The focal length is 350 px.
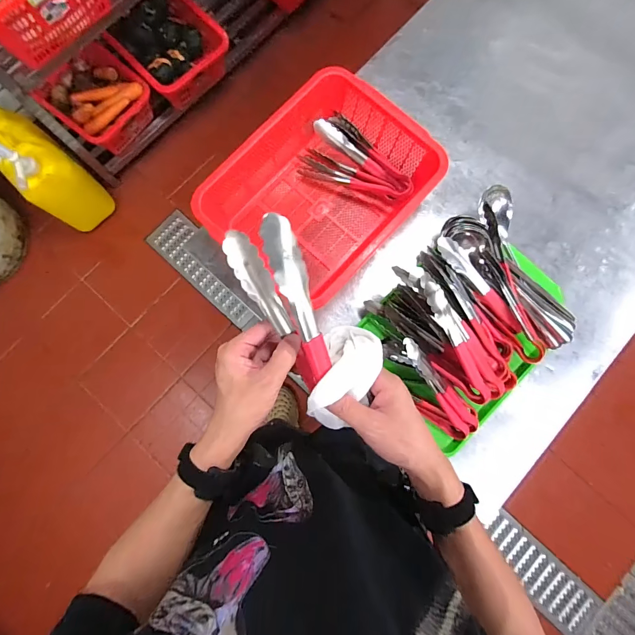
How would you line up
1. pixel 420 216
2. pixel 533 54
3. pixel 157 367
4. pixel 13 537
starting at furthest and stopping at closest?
pixel 13 537 → pixel 157 367 → pixel 533 54 → pixel 420 216

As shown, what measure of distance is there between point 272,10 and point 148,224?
1118 mm

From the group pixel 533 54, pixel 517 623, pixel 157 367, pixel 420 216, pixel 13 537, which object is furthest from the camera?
pixel 13 537

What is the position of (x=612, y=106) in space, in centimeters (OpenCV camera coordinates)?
(68.1, -48.7, 81.9)

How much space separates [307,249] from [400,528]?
510 mm

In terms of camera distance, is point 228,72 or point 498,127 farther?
point 228,72

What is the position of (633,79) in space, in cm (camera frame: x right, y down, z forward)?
(73.0, -55.0, 81.8)

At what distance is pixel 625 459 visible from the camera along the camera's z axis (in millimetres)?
1638

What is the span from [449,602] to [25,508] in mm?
2353

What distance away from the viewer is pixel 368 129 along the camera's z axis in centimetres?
70.0

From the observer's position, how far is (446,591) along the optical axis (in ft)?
1.021

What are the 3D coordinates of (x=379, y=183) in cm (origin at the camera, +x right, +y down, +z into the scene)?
(12.4, -26.9, 71.1)

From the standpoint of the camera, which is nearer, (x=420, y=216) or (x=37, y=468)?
(x=420, y=216)

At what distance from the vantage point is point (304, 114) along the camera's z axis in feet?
2.278

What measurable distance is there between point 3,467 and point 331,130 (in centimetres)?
228.7

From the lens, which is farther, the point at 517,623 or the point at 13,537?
the point at 13,537

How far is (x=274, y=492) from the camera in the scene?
443 millimetres

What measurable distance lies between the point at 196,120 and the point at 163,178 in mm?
304

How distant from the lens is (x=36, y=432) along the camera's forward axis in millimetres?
1890

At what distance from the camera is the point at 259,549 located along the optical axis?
0.318 meters

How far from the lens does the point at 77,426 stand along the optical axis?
1945 millimetres

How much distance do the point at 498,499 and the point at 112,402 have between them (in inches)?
59.03

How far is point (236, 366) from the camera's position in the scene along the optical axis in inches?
14.14
